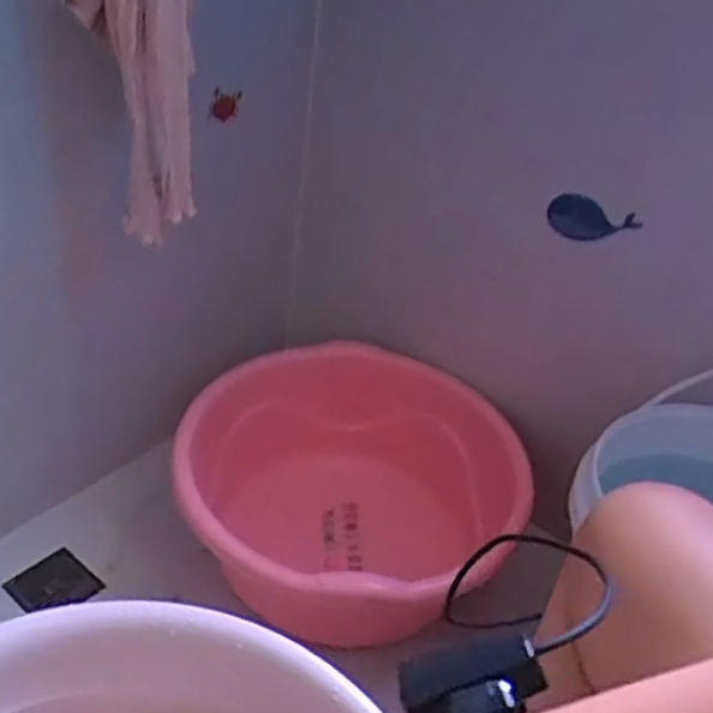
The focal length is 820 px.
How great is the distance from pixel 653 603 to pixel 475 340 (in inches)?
32.77

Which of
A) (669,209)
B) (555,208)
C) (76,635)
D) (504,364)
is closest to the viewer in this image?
(76,635)

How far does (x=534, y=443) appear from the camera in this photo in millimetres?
1507

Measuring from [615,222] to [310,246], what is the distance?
1.650 ft

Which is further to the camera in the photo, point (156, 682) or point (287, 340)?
point (287, 340)

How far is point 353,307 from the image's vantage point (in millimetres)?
1431

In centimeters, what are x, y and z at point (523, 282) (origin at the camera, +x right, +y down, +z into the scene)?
(25.1, -11.2, 123.8)

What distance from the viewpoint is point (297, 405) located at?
125.2 cm

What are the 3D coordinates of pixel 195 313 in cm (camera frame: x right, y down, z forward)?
(-28.6, -7.6, 144.2)

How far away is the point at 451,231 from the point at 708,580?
711mm

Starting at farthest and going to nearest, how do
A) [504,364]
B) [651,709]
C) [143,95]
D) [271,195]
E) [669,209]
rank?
[504,364]
[271,195]
[669,209]
[143,95]
[651,709]

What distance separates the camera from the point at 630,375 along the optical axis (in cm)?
128.4

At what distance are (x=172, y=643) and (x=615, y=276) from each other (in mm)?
806

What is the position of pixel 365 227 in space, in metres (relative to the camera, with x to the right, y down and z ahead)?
(0.014, -0.198, 1.249)

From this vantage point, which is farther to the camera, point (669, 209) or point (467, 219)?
point (467, 219)

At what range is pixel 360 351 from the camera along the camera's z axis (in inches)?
48.97

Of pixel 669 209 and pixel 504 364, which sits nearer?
pixel 669 209

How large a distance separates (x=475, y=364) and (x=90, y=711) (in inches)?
38.67

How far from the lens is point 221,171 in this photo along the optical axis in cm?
119.8

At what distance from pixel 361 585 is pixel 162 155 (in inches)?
20.43

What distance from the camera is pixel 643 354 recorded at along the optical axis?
1.24 meters

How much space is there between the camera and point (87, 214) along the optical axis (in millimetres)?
1088

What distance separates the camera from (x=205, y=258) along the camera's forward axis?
1.36m
